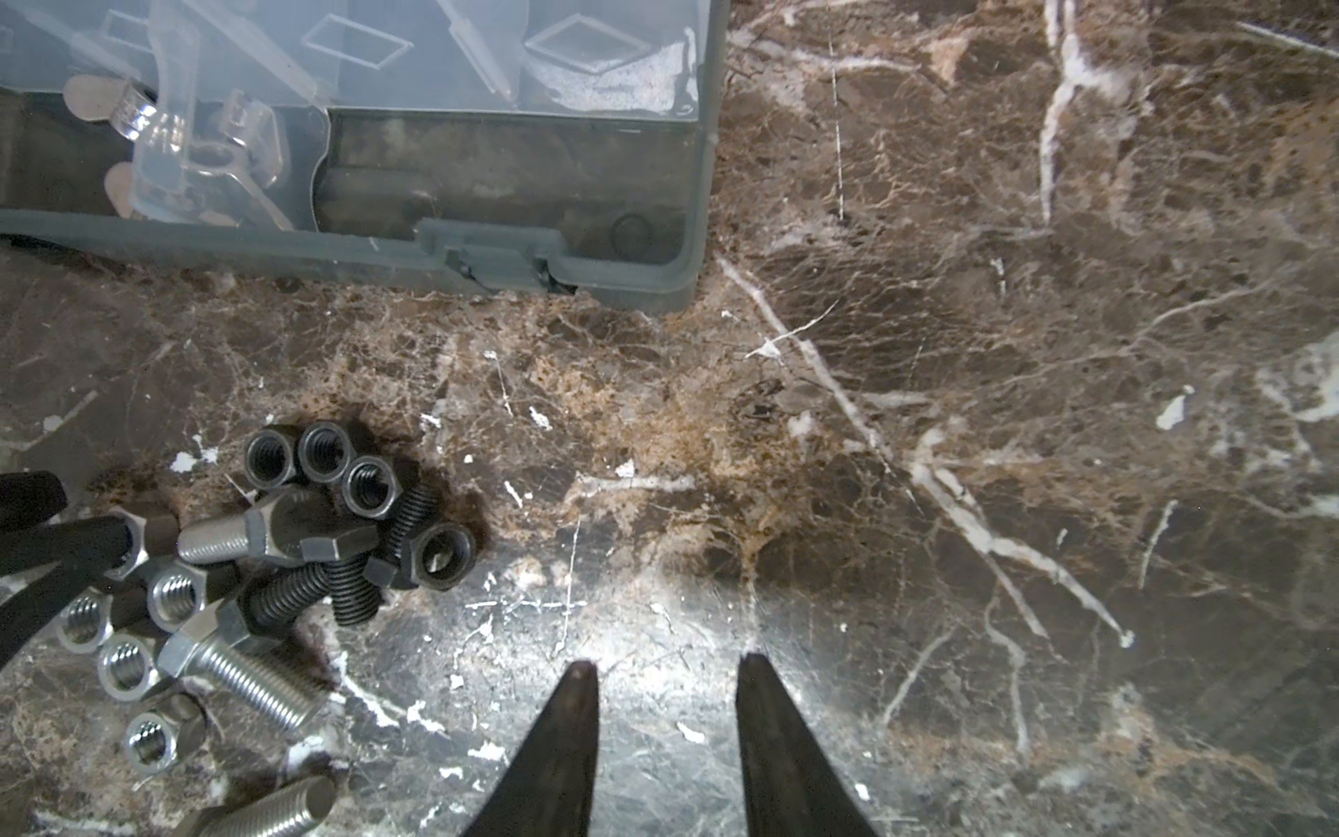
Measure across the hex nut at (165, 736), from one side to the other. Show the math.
Real size ≈ 2.0 cm
Edge pixels: (149, 710), (180, 760)
Size in pixels = √((180 - 149)² + (760 - 710)²) = 59 px
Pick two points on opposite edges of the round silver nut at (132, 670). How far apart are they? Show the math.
Real size ≈ 2.5 cm
Edge pixels: (128, 628), (136, 700)
Size in pixels = √((136 - 128)² + (700 - 628)²) = 72 px
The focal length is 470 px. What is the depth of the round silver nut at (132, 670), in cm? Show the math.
Distance from the camera = focal length × real size / size in pixels = 470 × 2.5 / 72 = 16.3 cm
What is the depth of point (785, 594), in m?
0.158
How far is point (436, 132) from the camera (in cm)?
17.6
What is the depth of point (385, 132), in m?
0.179
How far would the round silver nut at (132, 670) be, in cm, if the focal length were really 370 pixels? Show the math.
Distance from the camera = focal length × real size / size in pixels = 370 × 2.5 / 72 = 12.8 cm
